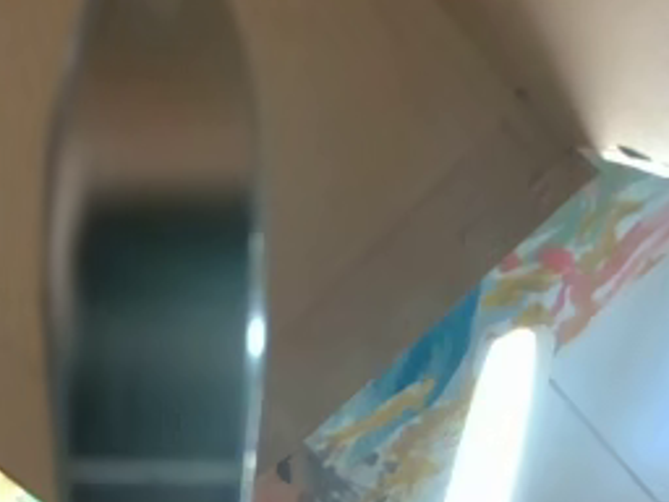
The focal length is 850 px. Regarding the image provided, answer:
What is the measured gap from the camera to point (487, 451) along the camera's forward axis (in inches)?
99.33

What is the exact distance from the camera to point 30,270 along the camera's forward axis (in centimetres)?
94.7

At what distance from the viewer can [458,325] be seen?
10.141 ft

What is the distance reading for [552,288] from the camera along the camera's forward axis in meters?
2.94

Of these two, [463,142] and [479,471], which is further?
[479,471]

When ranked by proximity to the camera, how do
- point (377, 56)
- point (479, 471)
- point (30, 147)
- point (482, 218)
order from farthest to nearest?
point (479, 471) → point (482, 218) → point (377, 56) → point (30, 147)

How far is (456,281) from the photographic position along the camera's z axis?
111.7 cm

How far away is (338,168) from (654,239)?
2172 millimetres

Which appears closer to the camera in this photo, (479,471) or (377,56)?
(377,56)

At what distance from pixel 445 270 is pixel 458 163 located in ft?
0.45

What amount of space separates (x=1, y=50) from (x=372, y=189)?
0.45 meters

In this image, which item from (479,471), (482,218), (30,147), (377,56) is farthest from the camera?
(479,471)

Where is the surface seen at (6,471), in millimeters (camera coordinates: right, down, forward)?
(-418, 284, 1020)

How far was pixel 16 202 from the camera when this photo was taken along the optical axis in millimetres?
918

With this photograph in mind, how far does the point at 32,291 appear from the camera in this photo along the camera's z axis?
3.138 feet

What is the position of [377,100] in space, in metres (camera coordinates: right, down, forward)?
(0.043, -0.170, 1.002)

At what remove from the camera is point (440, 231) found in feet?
3.56

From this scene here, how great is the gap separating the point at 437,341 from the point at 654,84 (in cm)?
233.0

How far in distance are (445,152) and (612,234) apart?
6.654 feet

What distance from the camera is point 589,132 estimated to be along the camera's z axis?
101.7cm

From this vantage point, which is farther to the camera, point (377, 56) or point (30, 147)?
point (377, 56)

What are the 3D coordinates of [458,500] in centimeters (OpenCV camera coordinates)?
(33.3, 69.6, 245.1)

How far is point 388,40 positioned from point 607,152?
0.28 meters
